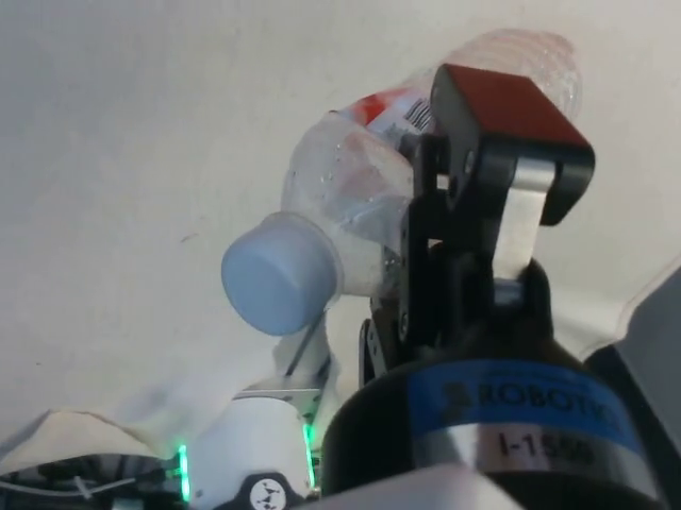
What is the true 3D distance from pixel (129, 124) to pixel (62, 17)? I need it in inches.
3.3 inches

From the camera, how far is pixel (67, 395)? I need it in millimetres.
670 millimetres

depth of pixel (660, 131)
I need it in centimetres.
58.5 centimetres

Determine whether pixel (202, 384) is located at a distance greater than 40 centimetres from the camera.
Yes

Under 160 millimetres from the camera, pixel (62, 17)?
No

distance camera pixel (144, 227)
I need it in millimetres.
522 millimetres

